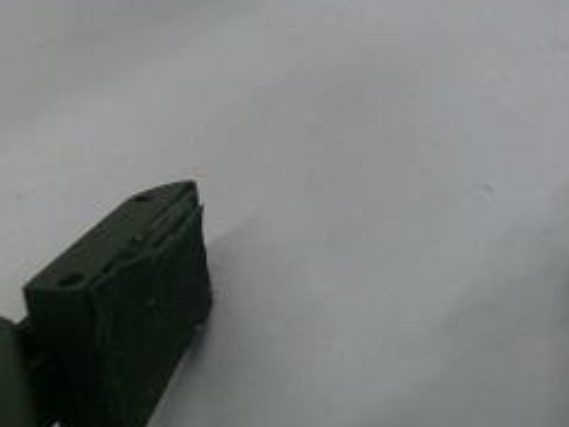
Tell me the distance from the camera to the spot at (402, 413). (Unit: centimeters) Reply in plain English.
Maybe 9.1 centimetres.

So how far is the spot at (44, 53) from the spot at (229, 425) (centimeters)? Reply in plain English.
They're about 10.2 centimetres apart.

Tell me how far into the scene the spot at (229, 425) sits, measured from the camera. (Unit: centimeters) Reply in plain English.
It's about 9.5 centimetres away.

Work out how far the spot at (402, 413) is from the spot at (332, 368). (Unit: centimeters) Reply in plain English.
About 1.5 centimetres, straight-line.

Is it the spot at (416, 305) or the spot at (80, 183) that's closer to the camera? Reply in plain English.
It's the spot at (416, 305).

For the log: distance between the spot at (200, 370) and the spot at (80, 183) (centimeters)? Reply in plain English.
About 5.0 centimetres.

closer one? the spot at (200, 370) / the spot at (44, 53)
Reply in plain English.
The spot at (200, 370) sits closer.

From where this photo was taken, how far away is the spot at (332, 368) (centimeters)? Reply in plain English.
Estimated at 9.6 centimetres.

